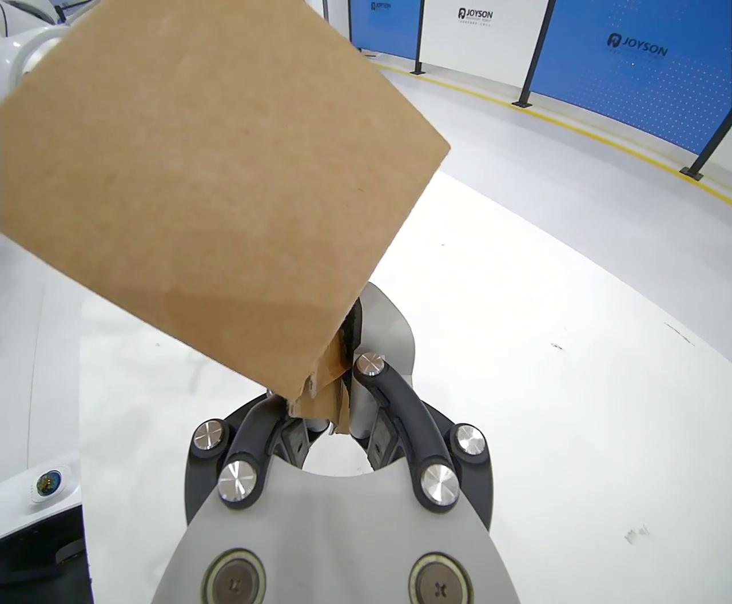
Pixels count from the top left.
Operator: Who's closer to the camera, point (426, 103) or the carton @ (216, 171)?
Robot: the carton @ (216, 171)
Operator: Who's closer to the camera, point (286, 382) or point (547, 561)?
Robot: point (286, 382)
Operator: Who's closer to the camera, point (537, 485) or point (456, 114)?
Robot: point (537, 485)
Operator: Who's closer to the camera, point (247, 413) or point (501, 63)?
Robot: point (247, 413)
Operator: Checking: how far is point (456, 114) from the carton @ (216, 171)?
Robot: 288.9 centimeters
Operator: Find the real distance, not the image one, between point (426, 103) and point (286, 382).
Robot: 317.8 centimeters
